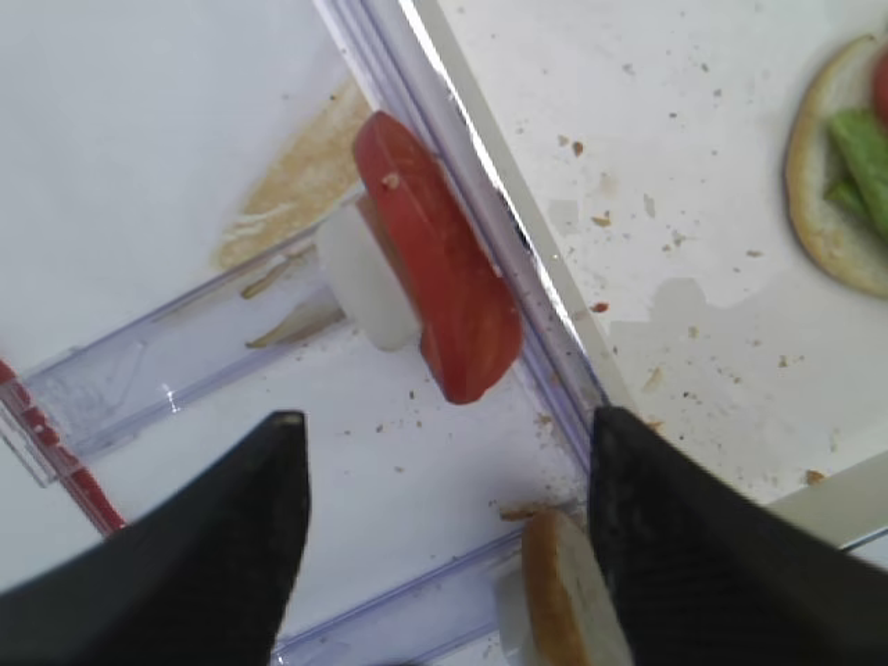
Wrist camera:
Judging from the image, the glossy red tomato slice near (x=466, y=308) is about 8.2 centimeters long.
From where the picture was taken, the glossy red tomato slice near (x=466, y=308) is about 17.9 centimeters away.
